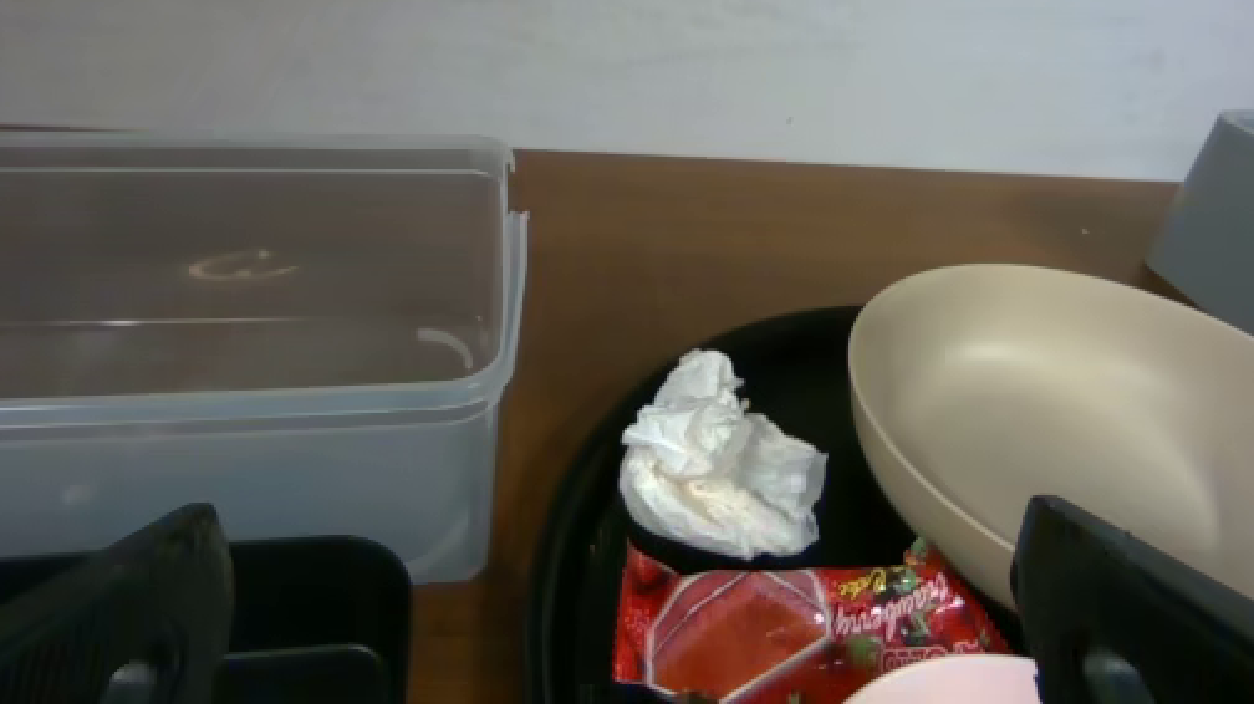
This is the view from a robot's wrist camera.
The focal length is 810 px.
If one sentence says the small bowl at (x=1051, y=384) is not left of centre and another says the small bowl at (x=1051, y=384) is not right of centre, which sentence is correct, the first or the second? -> The first.
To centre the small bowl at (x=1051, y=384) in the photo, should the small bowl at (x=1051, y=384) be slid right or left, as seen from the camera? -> Left.
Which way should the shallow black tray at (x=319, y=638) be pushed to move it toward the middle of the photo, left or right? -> Right.
